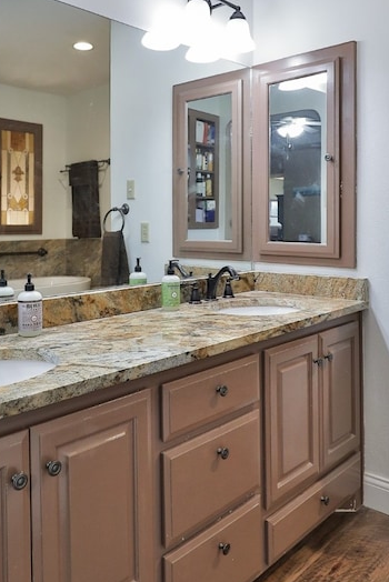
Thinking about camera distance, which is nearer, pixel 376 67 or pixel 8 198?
pixel 8 198

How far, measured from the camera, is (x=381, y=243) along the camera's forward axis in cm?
214

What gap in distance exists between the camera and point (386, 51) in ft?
6.66

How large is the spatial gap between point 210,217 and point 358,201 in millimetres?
632

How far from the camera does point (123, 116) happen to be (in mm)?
1914

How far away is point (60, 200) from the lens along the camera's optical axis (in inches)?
67.7

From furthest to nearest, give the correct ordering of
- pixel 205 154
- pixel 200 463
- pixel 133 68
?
1. pixel 205 154
2. pixel 133 68
3. pixel 200 463

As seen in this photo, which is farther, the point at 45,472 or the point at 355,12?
the point at 355,12

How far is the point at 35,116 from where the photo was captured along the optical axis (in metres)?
1.63

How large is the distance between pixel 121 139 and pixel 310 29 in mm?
1035

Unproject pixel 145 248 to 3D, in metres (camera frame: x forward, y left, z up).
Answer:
(2.05, 0.19, 0.17)

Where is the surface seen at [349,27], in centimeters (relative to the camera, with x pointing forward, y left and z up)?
(213, -65, 110)

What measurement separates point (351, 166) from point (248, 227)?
21.8 inches

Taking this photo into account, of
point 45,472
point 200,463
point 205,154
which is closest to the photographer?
point 45,472

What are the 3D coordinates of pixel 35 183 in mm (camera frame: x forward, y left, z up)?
(1653, 512, 347)

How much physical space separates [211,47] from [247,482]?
1.73 meters

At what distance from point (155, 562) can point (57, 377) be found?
1.85 feet

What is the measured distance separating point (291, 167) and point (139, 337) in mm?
1230

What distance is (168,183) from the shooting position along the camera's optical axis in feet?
7.04

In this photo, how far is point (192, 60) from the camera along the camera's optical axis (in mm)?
2190

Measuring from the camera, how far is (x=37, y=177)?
1.66 m

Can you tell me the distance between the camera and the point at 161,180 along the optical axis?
211cm

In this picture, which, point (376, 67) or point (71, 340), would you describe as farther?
point (376, 67)
